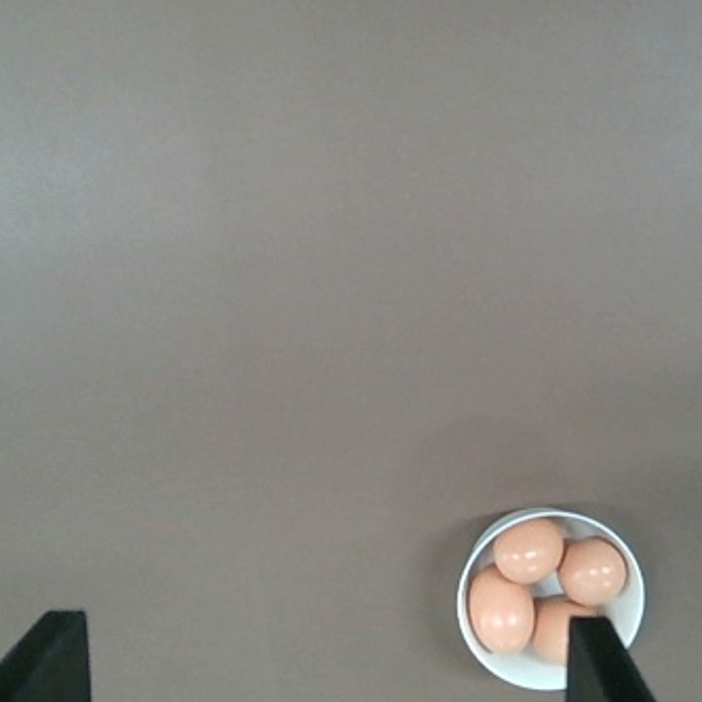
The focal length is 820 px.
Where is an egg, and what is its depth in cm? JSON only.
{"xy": [498, 601], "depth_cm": 51.3}
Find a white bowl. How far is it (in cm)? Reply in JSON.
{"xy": [521, 669], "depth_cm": 51.8}
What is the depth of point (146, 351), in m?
0.538
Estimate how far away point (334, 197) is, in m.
0.529
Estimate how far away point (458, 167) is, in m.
0.528
